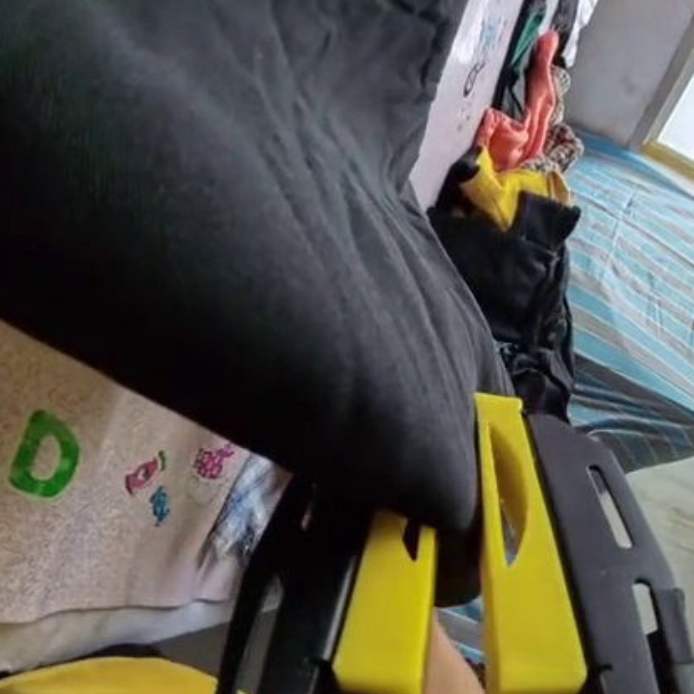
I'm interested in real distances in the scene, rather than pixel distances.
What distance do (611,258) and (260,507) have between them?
1.706 m

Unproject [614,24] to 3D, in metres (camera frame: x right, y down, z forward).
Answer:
(1.066, -1.467, 1.572)

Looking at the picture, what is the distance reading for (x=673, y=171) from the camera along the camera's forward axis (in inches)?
83.10

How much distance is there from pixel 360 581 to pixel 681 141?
2951mm

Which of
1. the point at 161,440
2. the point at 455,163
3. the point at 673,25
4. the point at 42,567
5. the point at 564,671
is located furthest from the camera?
the point at 673,25

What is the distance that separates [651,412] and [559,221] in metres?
0.900

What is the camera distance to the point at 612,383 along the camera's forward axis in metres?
1.415

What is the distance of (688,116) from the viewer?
1922 millimetres

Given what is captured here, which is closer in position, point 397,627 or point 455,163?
point 397,627

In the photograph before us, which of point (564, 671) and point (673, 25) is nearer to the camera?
point (564, 671)

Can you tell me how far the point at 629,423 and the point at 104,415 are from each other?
1619mm

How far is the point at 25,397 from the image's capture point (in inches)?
7.41

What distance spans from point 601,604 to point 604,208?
7.065 ft

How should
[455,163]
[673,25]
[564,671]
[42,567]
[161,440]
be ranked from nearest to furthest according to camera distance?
1. [564,671]
2. [42,567]
3. [161,440]
4. [455,163]
5. [673,25]

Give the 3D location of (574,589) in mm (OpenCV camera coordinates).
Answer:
(36, 39, 63)

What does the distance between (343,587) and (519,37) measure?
1.024 m

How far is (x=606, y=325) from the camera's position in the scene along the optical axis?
148.7 cm

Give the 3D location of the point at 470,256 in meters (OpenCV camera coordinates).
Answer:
(0.232, -0.177, 0.871)

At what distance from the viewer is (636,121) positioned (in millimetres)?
1914

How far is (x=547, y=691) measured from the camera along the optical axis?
0.050 meters

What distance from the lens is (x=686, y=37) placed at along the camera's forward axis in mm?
1451

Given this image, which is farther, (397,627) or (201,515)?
(201,515)

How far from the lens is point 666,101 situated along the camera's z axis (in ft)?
5.760
